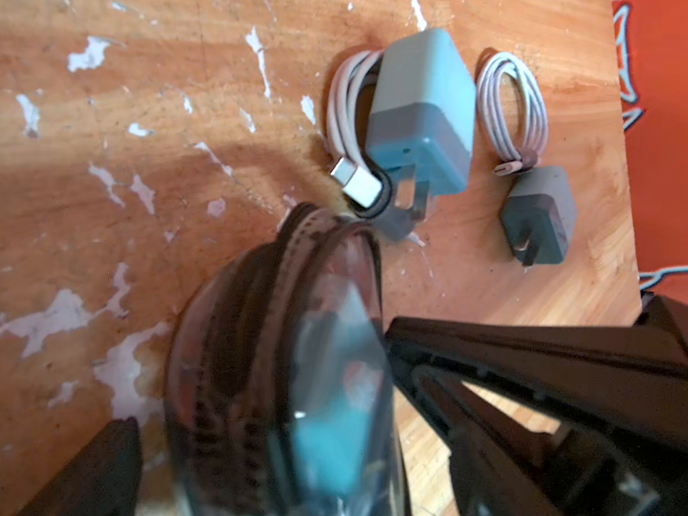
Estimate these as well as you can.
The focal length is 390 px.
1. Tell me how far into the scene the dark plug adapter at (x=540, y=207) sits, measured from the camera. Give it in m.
0.218 metres.
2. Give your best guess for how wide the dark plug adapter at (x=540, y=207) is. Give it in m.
0.047 metres.
